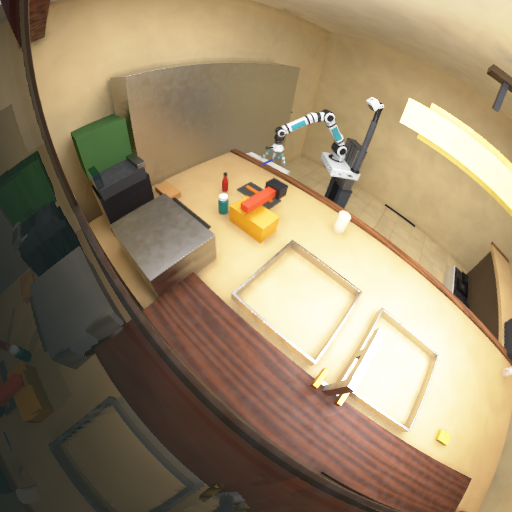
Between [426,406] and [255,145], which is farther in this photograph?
[255,145]

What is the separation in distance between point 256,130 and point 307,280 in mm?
1813

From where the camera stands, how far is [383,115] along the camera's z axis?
2626mm

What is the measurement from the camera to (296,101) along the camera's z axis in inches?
114.28

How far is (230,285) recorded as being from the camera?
3.835ft

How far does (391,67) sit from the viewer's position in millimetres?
2006

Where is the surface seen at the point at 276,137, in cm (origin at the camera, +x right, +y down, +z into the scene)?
(15.4, -89.1, 149.9)

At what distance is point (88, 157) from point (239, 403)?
5.452ft

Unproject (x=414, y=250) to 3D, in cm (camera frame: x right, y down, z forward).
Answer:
(252.4, -8.8, 290.4)

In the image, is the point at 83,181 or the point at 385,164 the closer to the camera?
the point at 83,181

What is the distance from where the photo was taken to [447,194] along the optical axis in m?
2.55

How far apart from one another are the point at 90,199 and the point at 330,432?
7.839 ft

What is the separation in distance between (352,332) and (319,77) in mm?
3954

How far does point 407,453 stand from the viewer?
602 mm

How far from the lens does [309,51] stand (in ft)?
7.34

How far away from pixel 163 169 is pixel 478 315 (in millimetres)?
3831

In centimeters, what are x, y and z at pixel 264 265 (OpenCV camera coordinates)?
(4.6, 5.1, 119.9)

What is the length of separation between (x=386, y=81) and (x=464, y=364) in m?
3.71

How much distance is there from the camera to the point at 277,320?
3.530ft

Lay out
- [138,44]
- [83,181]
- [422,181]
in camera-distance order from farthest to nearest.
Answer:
[422,181], [83,181], [138,44]

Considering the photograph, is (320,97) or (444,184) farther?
(320,97)

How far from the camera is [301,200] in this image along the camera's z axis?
5.559 feet

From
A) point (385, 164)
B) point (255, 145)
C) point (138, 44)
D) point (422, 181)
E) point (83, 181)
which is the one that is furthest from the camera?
point (385, 164)
